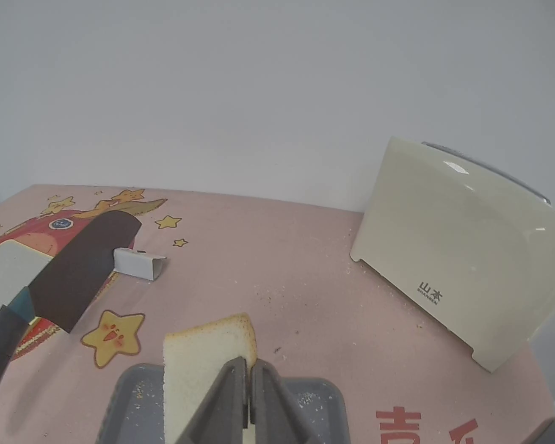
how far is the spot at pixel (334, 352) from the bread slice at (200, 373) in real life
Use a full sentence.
Between the bread slice at (200, 373) and the spot at pixel (334, 352), the distance is 13.2 centimeters.
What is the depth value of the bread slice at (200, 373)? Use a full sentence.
The distance between the lens and the bread slice at (200, 373) is 7.6 centimeters.
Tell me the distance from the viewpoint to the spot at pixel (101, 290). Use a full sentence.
The spot at pixel (101, 290) has a depth from the camera of 18.7 centimeters.
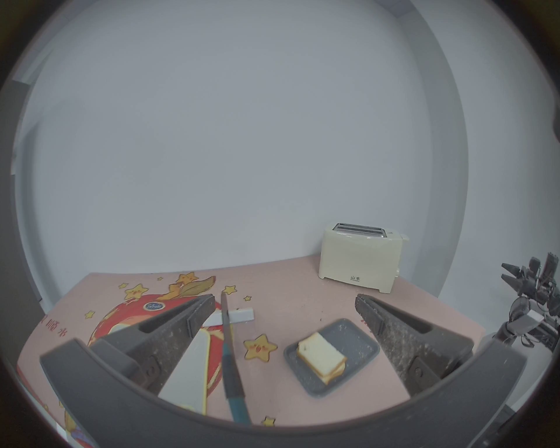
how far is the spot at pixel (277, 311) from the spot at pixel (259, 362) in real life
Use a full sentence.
Between the spot at pixel (259, 362) and the spot at pixel (277, 311), the distance is 13.9 centimeters.
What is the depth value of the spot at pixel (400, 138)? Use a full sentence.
The distance between the lens and the spot at pixel (400, 138) is 66.7 centimeters.
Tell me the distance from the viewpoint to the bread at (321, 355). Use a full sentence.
The bread at (321, 355) has a depth from the camera of 20.9 centimeters.
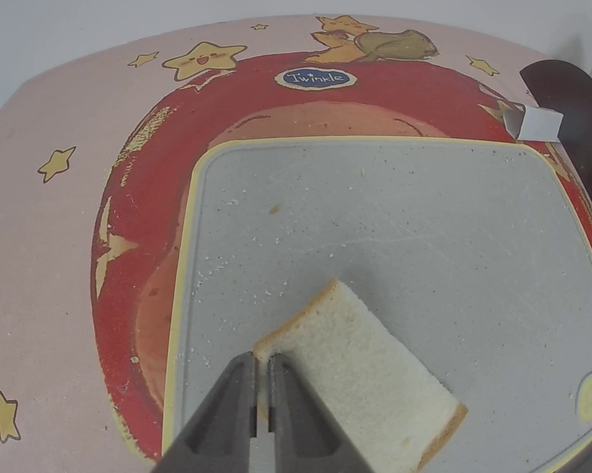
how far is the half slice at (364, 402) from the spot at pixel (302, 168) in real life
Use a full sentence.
Between the spot at pixel (302, 168) and the half slice at (364, 402), the distance is 11.7 centimeters.
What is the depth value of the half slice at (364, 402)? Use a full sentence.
The distance between the lens and the half slice at (364, 402) is 8.4 centimeters.
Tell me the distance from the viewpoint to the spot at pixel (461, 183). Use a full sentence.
The spot at pixel (461, 183) has a depth from the camera of 14.4 centimeters.
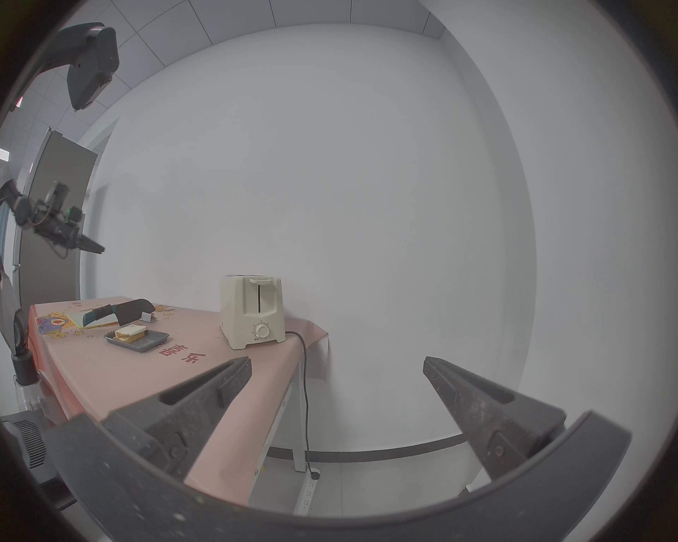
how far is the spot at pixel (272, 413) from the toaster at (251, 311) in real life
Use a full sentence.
Between the toaster at (251, 311) and the spot at pixel (272, 413), the distance is 22.8 centimeters.
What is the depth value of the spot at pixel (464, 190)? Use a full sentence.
The distance between the lens and the spot at pixel (464, 190) is 71.1 centimeters.
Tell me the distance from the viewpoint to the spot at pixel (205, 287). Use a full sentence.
The spot at pixel (205, 287) has a depth from the camera of 68.5 centimeters.
